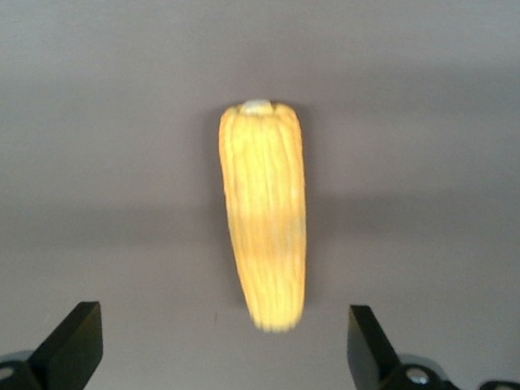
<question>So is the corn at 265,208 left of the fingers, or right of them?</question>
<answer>right</answer>
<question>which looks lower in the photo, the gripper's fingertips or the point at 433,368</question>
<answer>the point at 433,368</answer>
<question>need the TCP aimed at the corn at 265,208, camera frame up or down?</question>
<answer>up</answer>
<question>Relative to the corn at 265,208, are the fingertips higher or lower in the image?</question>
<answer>lower</answer>
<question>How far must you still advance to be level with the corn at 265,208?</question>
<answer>about 0.087 m</answer>
